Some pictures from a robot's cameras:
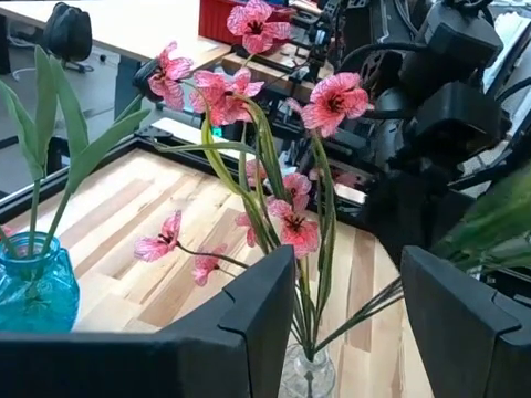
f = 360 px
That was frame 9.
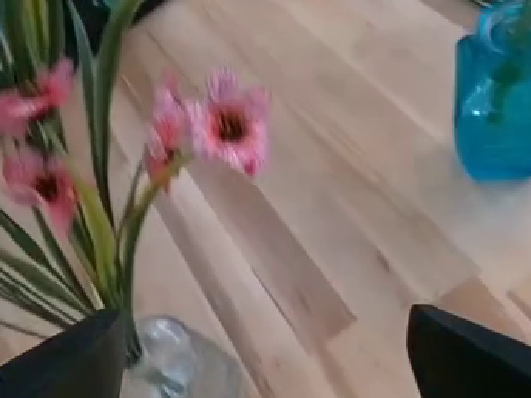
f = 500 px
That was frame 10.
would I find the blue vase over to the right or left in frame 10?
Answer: right
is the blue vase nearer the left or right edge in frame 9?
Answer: left
